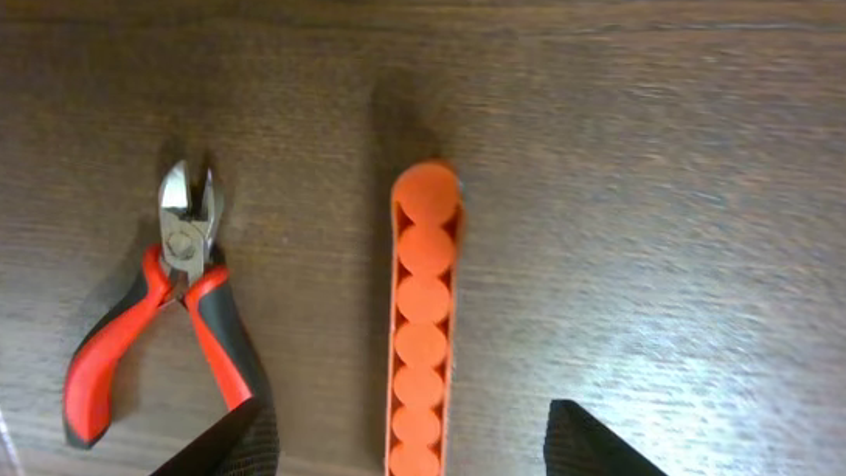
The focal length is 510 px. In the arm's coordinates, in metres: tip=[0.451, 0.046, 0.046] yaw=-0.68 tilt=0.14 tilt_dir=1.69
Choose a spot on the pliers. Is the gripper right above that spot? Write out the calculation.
Pliers: pixel (187, 255)
Where the gripper would land: (419, 337)
Error right in the image ≈ -0.065 m
Error up in the image ≈ 0.015 m
Image right, in the arm's axes = (cos(yaw), sin(yaw)) = (cos(-0.68), sin(-0.68)) = (0.778, -0.629)
Image up, in the arm's axes = (-sin(yaw), cos(yaw)) = (0.629, 0.778)
Move = error right × image right + error up × image up = -0.065 × (0.778, -0.629) + 0.015 × (0.629, 0.778) = (-0.041, 0.053) m
Goal = tip + move = (0.451, 0.046) + (-0.041, 0.053) = (0.410, 0.099) m
Distance to move = √((-0.041)² + 0.053²) = 0.067 m
Lined up (within 0.02 m)? 0.067 ≥ 0.02, so no
